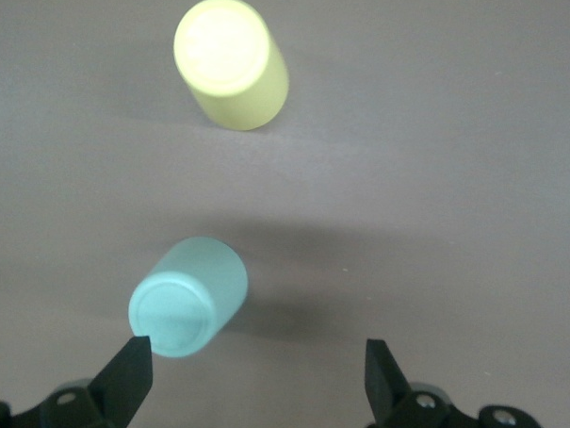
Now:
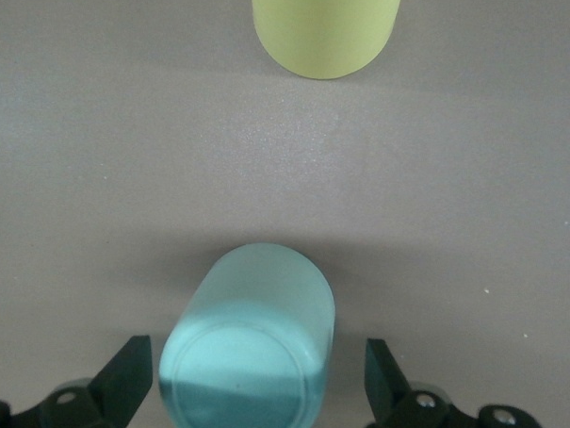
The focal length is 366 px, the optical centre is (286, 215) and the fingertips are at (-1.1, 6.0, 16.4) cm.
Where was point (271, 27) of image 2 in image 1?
[202, 105]
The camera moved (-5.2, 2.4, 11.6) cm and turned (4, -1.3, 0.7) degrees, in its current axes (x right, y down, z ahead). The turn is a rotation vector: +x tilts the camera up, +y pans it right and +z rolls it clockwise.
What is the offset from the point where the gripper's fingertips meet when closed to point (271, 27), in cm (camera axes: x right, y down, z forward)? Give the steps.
Match in image 1: (202, 105)
Lens distortion: small
Corrected for the turn = (202, 105) rotated by (-4, 1.3, -0.7) degrees = (211, 134)
Shift in y = 134 − 27 = 107 px
Pixels from centre = 134 − 215 = -81 px
Depth = (focal length × move down − pixels from centre × move ahead) ÷ shift = (366 × 2.4 − (-81) × 11.6) ÷ 107 = (878.4 − (-939.6)) ÷ 107 = 1818 ÷ 107 = 17.0 cm
Right of the camera = (x − centre x) × depth ÷ focal length = (271 − 286) × 17.0 ÷ 366 = -0.7 cm
Down from the camera = (y − centre y) × depth ÷ focal length = (27 − 215) × 17.0 ÷ 366 = -8.7 cm
Offset = (right, down, depth) − fingertips = (-0.7, -8.7, 17.0) − (-1.1, 6.0, 16.4) = (0.4, -14.7, 0.6) cm
Would closing now pinch that exact spot? no
